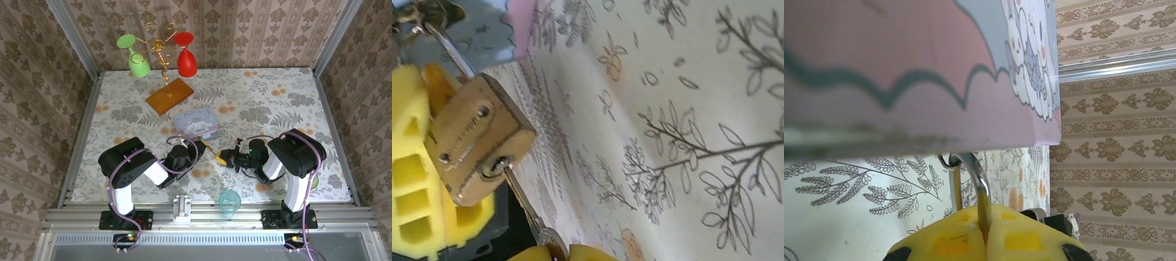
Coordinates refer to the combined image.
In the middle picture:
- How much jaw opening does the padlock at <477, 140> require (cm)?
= 3.1
